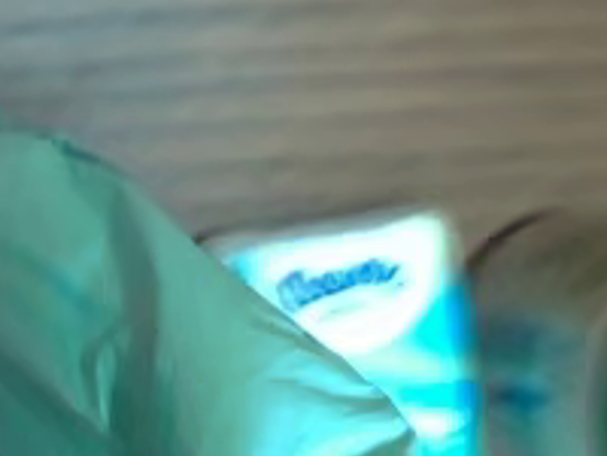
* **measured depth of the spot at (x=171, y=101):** 0.212 m
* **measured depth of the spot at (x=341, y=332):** 0.196 m
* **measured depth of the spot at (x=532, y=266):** 0.222 m
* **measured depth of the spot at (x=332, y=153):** 0.225 m
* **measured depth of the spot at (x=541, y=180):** 0.245 m
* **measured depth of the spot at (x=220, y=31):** 0.214 m
